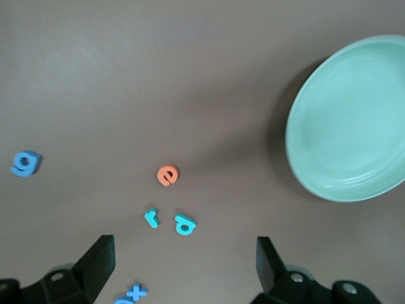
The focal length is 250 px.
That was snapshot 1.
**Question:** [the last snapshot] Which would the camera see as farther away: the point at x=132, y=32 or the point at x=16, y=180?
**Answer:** The point at x=16, y=180.

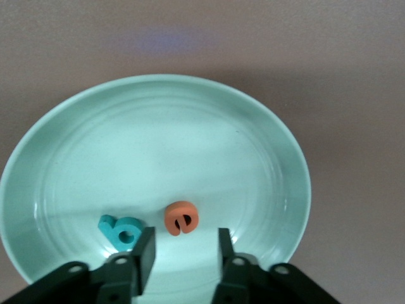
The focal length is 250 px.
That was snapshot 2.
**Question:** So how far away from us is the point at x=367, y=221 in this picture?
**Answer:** About 21.9 cm.

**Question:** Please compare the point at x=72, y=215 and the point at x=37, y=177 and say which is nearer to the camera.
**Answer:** The point at x=37, y=177.

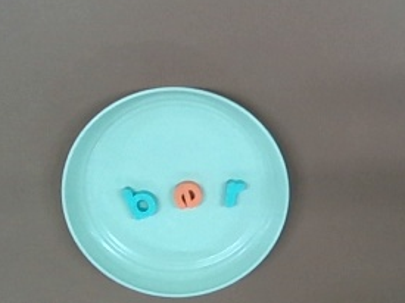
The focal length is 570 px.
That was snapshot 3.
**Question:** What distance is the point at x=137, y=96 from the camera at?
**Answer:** About 48.1 cm.

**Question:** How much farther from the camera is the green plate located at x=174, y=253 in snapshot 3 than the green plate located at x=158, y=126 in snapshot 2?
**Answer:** 39.3 cm.

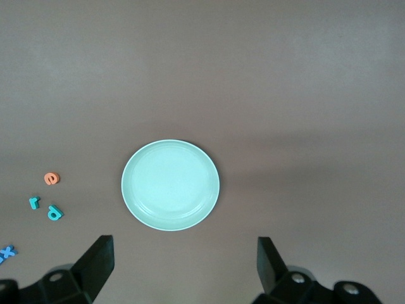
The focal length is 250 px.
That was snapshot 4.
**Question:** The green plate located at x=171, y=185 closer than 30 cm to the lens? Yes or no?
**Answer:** No.

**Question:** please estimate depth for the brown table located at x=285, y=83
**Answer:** About 48.4 cm.

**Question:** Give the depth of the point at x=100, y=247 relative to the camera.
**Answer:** About 13.1 cm.

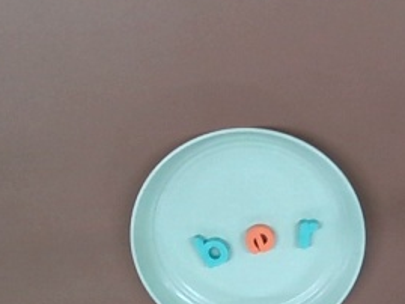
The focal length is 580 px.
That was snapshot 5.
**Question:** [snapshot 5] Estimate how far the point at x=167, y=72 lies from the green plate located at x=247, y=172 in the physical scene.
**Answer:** About 10.6 cm.

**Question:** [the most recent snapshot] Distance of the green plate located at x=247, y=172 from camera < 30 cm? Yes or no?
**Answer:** No.

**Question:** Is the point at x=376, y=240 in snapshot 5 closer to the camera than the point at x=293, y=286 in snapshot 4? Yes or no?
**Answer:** No.

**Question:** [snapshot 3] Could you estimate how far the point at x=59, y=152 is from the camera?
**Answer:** About 52.7 cm.

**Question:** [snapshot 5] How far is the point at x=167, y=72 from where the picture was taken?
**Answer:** About 49.1 cm.

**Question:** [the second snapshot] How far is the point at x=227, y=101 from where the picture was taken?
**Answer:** About 14.6 cm.

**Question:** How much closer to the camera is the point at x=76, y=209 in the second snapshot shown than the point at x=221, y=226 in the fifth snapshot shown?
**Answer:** 34.5 cm.

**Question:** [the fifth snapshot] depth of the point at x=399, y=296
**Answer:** About 50.8 cm.

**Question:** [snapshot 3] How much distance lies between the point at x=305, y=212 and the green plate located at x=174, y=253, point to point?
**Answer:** About 12.9 cm.

